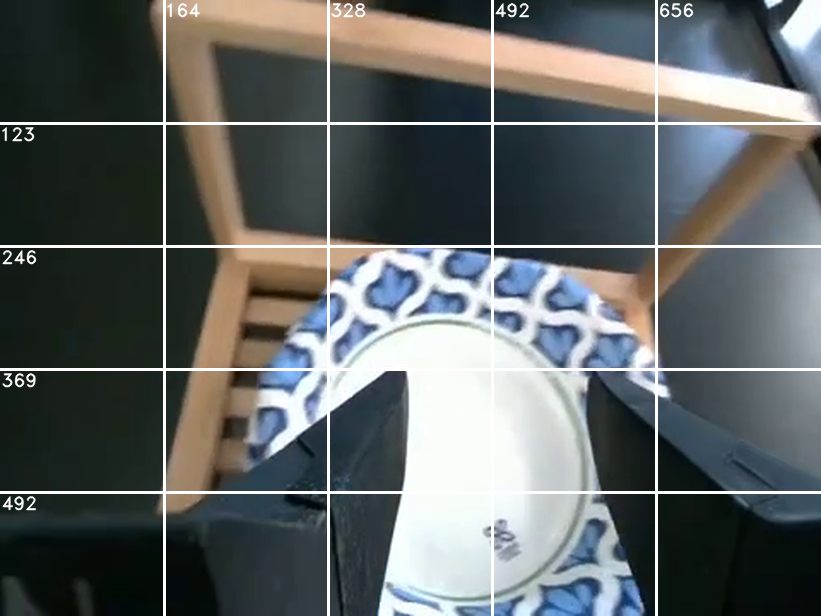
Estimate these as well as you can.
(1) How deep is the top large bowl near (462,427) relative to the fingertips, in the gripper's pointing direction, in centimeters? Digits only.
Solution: 13.4
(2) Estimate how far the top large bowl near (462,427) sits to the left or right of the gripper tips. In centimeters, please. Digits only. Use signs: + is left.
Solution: +0.9
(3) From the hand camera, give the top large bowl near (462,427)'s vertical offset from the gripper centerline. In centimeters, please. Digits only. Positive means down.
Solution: +9.4
